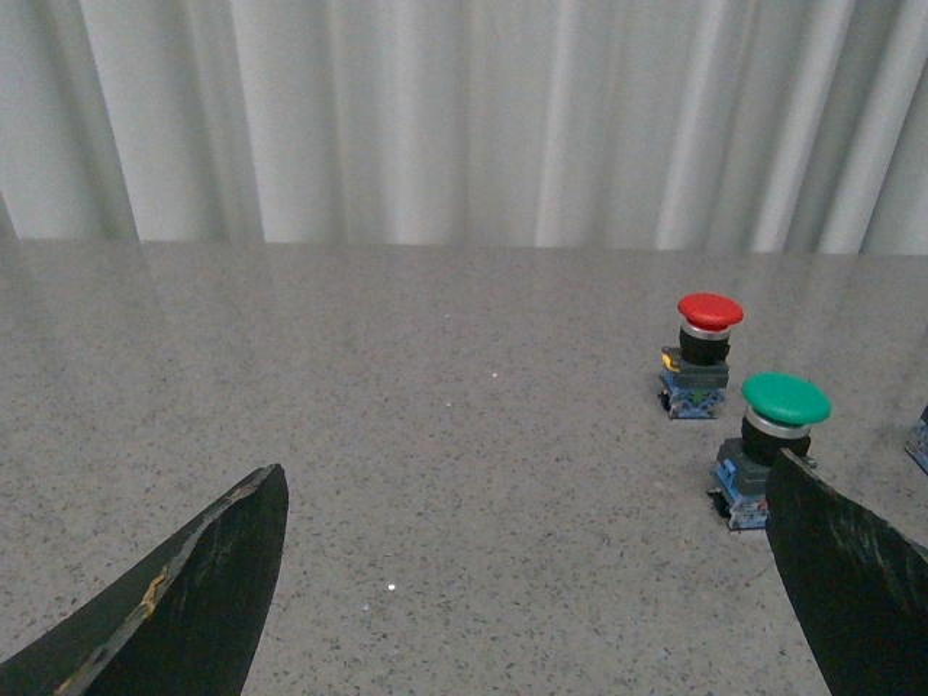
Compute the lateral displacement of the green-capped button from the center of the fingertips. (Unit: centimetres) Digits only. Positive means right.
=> 14.6
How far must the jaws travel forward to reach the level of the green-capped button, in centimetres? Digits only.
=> 14.9
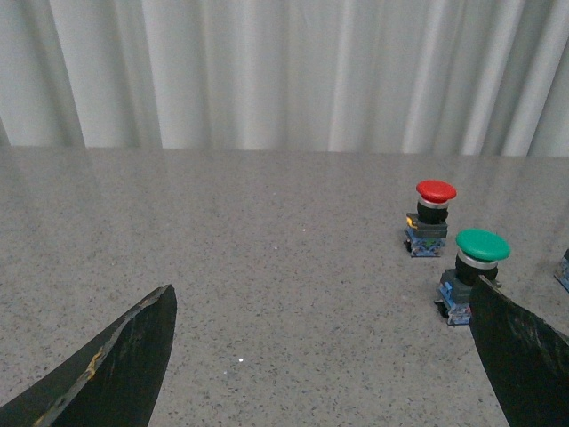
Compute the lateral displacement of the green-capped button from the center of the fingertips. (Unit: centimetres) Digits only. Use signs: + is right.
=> 14.3
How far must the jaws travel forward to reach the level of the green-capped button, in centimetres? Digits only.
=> 15.1
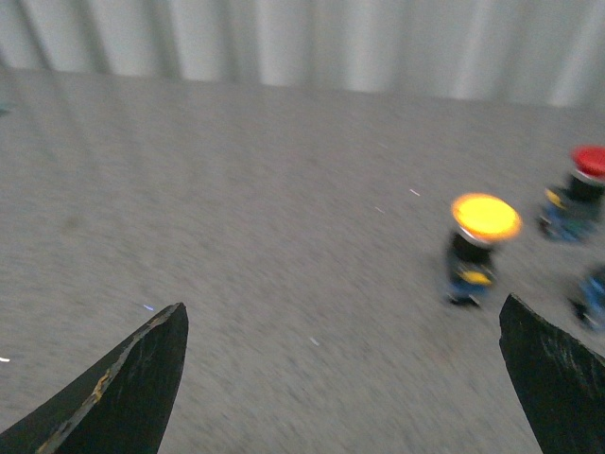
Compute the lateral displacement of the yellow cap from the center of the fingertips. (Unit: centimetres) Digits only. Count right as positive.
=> 11.1
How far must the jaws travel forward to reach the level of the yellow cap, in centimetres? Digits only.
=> 13.7
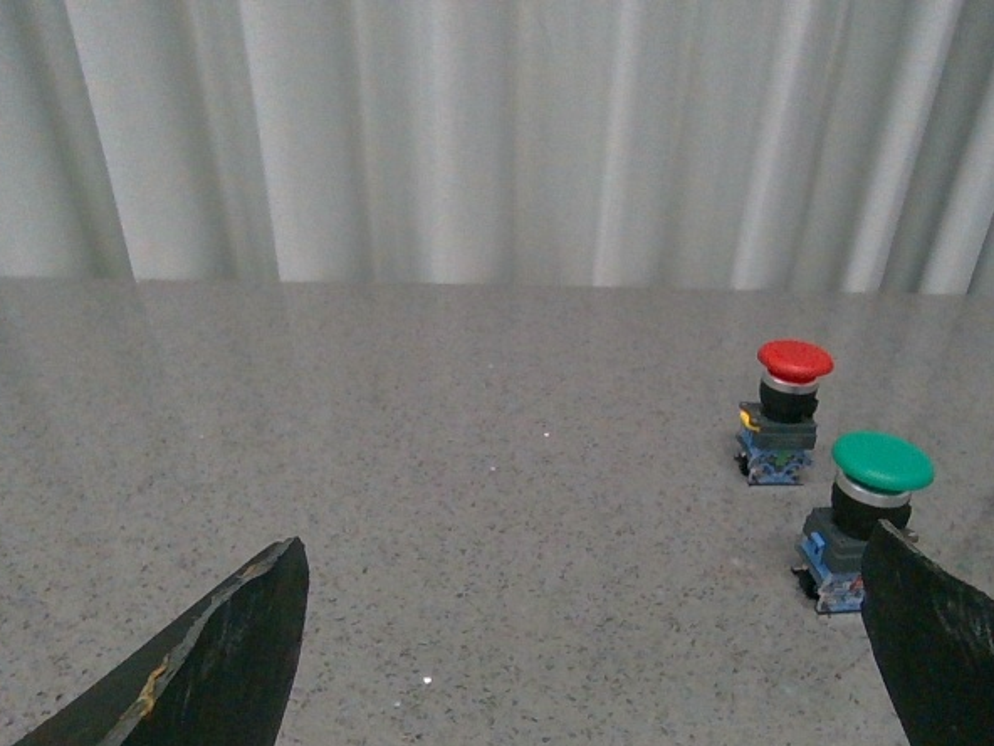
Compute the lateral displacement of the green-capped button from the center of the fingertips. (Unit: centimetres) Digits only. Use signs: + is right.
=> 14.4
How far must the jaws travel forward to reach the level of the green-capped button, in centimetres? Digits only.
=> 15.1
